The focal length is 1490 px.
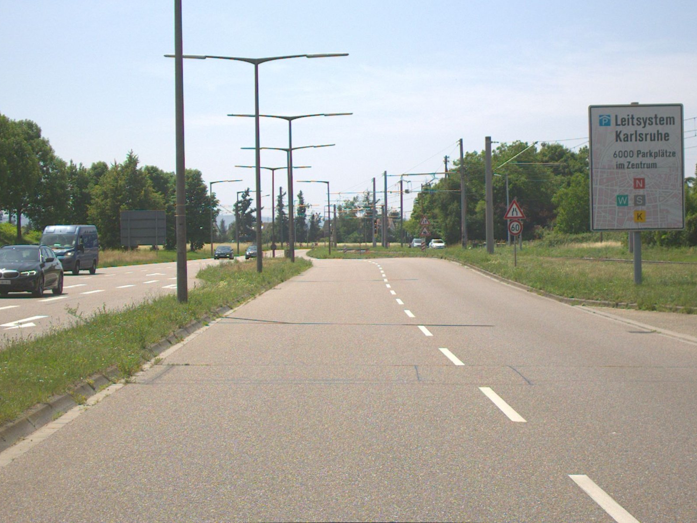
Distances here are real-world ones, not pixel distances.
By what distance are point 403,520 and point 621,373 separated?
10111mm

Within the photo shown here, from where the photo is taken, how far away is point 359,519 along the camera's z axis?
828cm

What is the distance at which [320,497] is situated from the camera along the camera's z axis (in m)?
9.06

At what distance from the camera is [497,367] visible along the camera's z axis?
1876 cm

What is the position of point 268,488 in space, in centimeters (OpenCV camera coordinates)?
(-50, 141, 936)

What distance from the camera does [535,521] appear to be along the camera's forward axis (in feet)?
27.4

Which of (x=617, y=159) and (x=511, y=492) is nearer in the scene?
(x=511, y=492)

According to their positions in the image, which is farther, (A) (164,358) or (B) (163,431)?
(A) (164,358)

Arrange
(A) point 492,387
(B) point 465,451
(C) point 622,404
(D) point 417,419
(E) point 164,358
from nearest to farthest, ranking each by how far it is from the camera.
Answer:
1. (B) point 465,451
2. (D) point 417,419
3. (C) point 622,404
4. (A) point 492,387
5. (E) point 164,358

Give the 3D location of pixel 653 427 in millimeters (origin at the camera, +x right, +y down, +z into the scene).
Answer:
(2597, 1403, 12707)

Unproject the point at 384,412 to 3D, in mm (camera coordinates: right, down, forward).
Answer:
(330, 1365, 13543)

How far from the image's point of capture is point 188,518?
8.24 metres

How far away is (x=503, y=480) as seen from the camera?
9.67 meters

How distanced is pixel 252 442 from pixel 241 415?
1779 millimetres

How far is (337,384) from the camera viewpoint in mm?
16292

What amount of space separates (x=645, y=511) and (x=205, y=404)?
20.8 feet

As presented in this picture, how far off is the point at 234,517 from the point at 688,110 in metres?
31.5

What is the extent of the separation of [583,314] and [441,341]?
9.18 metres

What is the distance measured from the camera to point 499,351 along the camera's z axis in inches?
839

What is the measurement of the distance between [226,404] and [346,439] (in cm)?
281

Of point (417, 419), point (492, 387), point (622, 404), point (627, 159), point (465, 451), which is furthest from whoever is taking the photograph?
point (627, 159)

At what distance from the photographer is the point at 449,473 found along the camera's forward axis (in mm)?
10091
